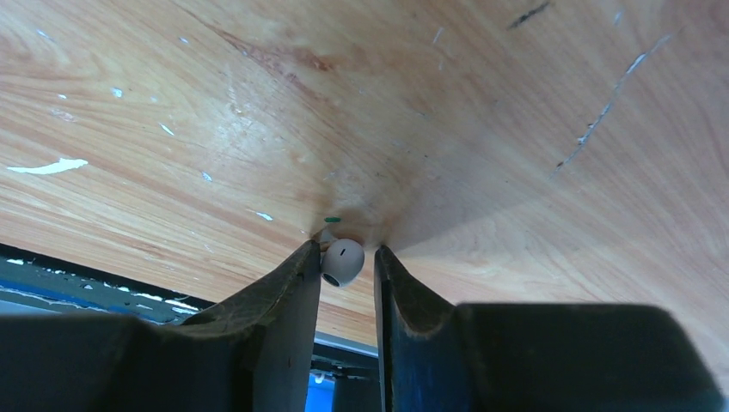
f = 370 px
1. Give me the range from the camera to the table at x=430, y=129. I need it in cm.
8.9
2. Tell me which of the surface at x=267, y=223 and the surface at x=28, y=54 sits nearer to the lens.
surface at x=28, y=54
3. Of the surface at x=138, y=42 and the surface at x=667, y=287, which lies nearer to the camera?
surface at x=138, y=42
